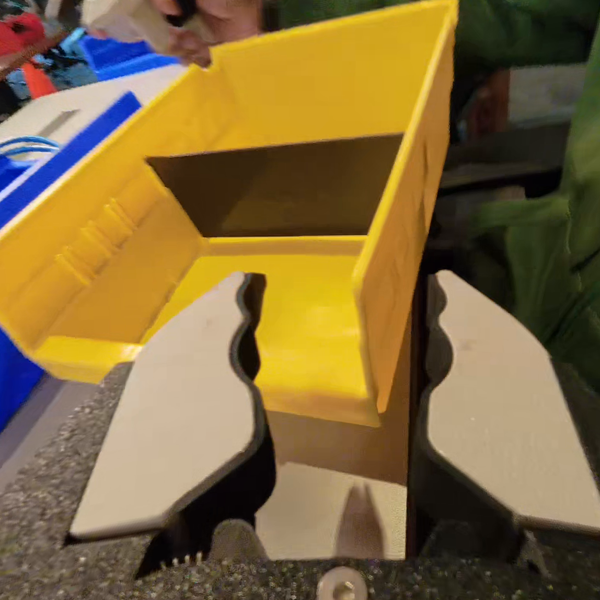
Query: Tell me how far into the scene the spot at pixel <248, 122> sits, measured from the camera. (Unit: centimeters) Answer in JSON.
Result: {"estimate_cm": 40.3}
Query: How far from the camera would you say the spot at pixel <424, 419> is (centimeters)? Answer in JSON.
Result: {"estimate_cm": 7.5}
Query: Give the range difference of the spot at pixel <549, 93> relative to the spot at pixel <281, 329>. (Unit: centimeters) Answer in JSON.
Result: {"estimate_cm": 171.8}
Query: Is it more than 7 centimetres from the camera to the spot at pixel <391, 557>? Answer in JSON.
Result: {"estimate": true}
Query: Of the spot at pixel <225, 301> and the spot at pixel <490, 395>, which has the smaller depth? Answer in JSON.
Result: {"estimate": "spot at pixel <490, 395>"}
Query: Tell me how far it is between the spot at pixel <549, 93> and the spot at pixel <248, 122>. (Unit: centimeters) Answer in JSON.
Result: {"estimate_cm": 222.6}
